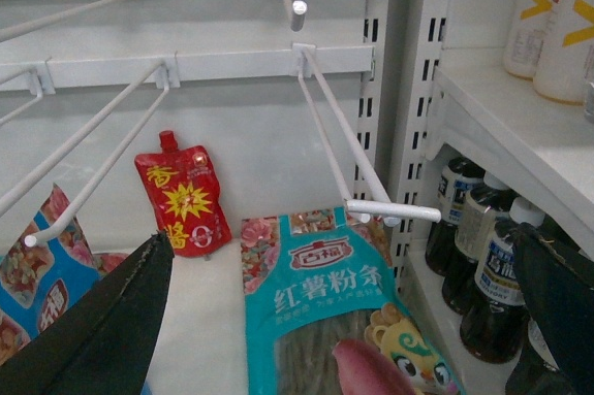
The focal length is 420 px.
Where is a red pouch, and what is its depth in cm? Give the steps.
Position in the image: (180, 178)
Edges: (152, 204), (217, 181)
Apparent span = sqrt((217 - 152)^2 + (204 - 181)^2) = 69 px
Real span: about 9.0 cm
Depth = focal length * real span / apparent span = 420 * 9.0 / 69 = 54.8 cm
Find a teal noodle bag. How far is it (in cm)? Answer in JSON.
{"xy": [331, 330], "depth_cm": 41.2}
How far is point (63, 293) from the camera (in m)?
0.352
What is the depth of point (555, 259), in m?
0.085
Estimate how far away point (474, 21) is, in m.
0.483
